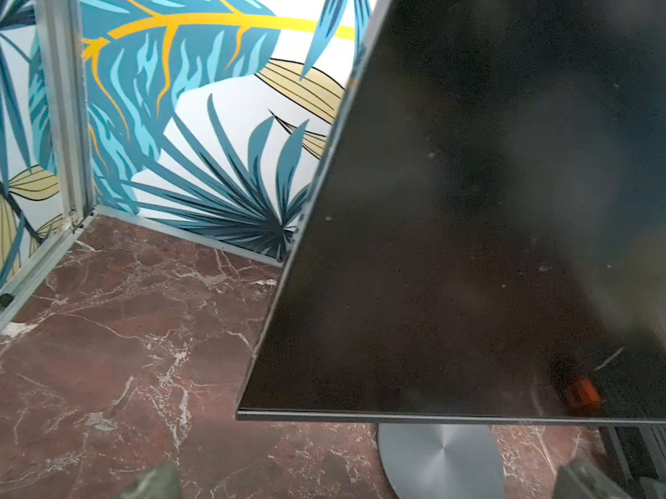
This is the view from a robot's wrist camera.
depth reading for point x=621, y=23: 0.117 m
measured distance point x=276, y=46 to point x=196, y=209: 0.293 m
viewer distance to point x=567, y=488: 0.086 m
point x=200, y=470 to point x=641, y=197 depth separation: 0.280 m
point x=529, y=402 depth (from camera): 0.371 m
